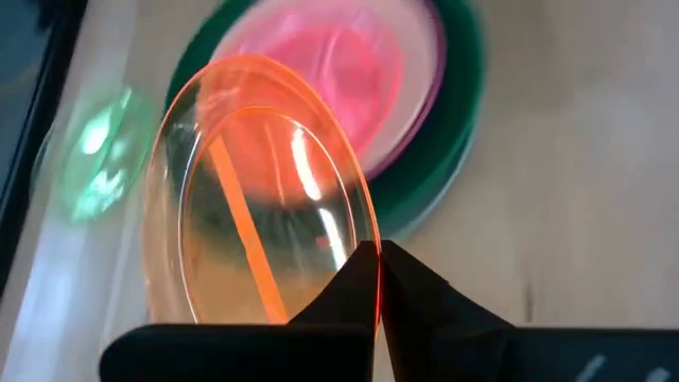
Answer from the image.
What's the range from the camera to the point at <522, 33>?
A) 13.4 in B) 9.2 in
B
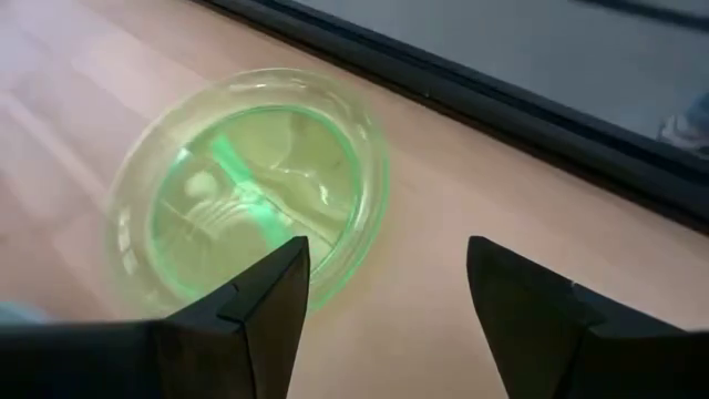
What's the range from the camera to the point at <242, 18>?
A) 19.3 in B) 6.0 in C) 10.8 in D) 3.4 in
C
